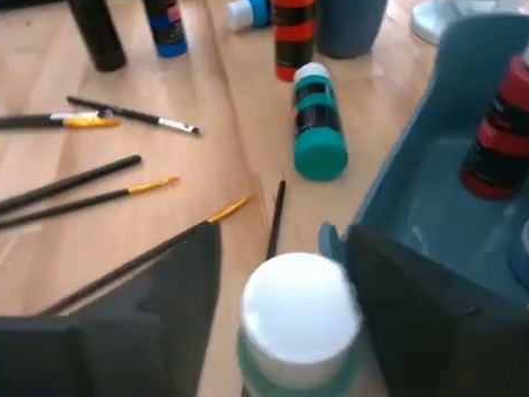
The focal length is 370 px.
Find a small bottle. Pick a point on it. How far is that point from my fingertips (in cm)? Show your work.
Where the fingertips would meet: at (291, 258), depth: about 10.9 cm
Small bottle: at (96, 13), depth: about 31.8 cm
Forward = object depth - fingertip depth = 31.8 - 10.9 = 20.9 cm
Right of the fingertips: about -15.0 cm
Down from the fingertips: about -17.8 cm
Total distance = sqrt(forward^2 + right^2 + down^2) = sqrt(20.9^2 + (-15.0)^2 + (-17.8)^2) = 31.3 cm
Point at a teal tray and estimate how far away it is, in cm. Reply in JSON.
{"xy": [458, 227], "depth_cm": 20.3}
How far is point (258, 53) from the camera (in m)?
0.353
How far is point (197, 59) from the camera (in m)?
0.357
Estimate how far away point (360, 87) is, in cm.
30.2
